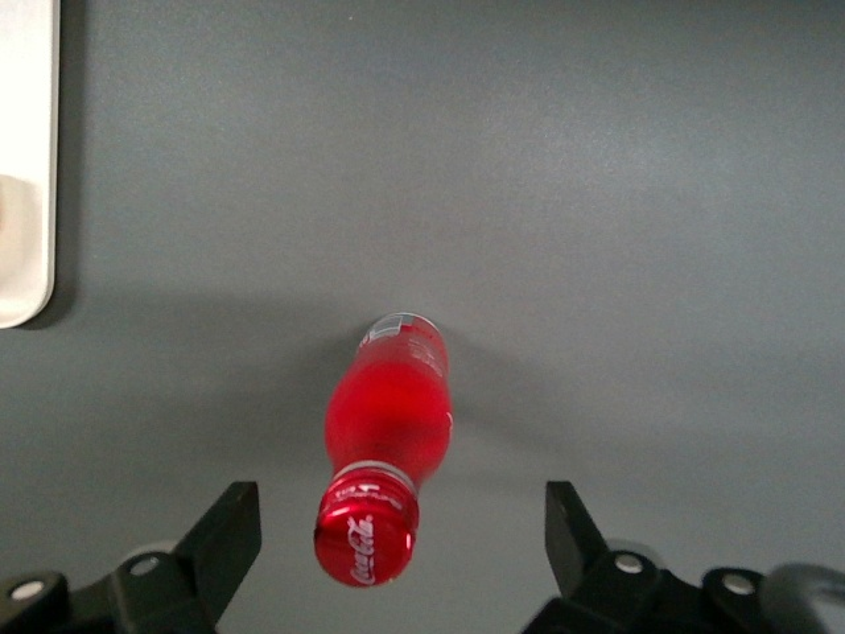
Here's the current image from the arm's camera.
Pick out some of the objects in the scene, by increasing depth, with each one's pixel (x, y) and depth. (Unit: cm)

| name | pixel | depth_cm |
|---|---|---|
| red Coca-Cola bottle | [388, 419] | 16.9 |
| white plastic tray | [28, 28] | 26.4 |

